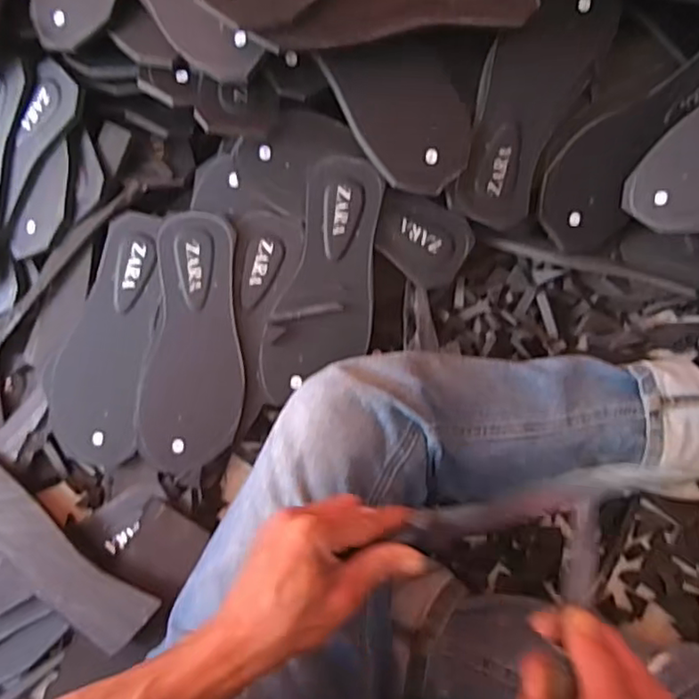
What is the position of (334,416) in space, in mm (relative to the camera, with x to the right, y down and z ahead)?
(-12, 48, 454)

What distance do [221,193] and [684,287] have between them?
0.48 metres

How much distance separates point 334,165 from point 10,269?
363 millimetres

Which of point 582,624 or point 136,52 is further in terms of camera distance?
point 136,52

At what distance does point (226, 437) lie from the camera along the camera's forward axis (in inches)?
23.69

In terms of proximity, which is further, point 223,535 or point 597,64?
point 597,64

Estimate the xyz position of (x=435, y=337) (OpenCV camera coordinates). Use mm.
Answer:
(87, -15, 622)

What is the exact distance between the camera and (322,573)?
1.174 feet

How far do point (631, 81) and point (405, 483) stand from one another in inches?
18.28

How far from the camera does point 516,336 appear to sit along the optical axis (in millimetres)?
627

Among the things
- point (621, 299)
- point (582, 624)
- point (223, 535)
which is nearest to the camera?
point (582, 624)

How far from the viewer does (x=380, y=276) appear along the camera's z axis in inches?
24.11

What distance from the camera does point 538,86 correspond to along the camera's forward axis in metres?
0.58

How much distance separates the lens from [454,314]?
2.094 ft

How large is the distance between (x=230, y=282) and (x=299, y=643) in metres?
0.35

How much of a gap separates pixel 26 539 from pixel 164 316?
0.24m

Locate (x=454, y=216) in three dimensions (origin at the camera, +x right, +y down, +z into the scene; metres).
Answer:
(0.103, -0.133, 0.597)

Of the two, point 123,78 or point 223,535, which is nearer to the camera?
point 223,535

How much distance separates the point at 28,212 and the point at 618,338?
0.63m

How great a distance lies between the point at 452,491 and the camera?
1.665 feet

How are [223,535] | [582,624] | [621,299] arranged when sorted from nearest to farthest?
1. [582,624]
2. [223,535]
3. [621,299]

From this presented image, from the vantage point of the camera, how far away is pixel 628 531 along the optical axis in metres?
0.59

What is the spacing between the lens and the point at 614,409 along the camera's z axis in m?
0.55
